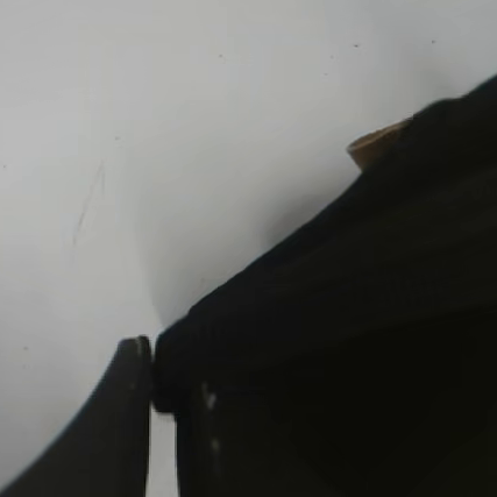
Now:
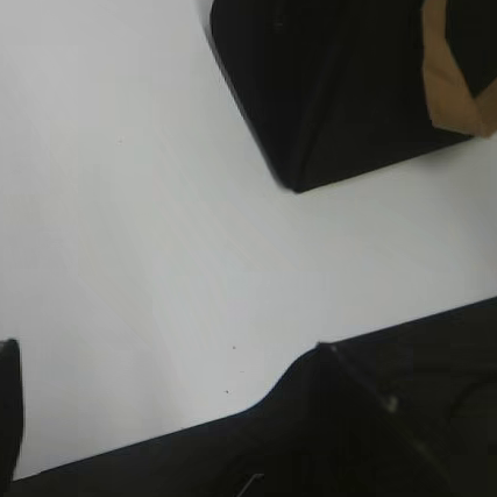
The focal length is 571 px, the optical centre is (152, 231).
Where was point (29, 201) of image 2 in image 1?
out of view
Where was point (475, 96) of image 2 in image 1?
out of view
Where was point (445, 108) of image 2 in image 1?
out of view
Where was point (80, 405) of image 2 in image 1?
out of view
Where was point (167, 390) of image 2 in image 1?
out of view
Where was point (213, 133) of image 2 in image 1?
out of view
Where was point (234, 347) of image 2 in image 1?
out of view
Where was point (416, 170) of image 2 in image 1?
out of view
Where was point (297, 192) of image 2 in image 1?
out of view
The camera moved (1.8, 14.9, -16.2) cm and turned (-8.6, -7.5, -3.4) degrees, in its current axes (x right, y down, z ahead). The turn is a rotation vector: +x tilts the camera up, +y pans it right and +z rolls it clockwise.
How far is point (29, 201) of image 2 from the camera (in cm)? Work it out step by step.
Match in image 1: out of view, so can't triangulate
Estimated depth ≈ 36.6 cm
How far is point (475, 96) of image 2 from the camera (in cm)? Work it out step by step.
Match in image 1: out of view, so can't triangulate
Estimated depth ≈ 32.4 cm
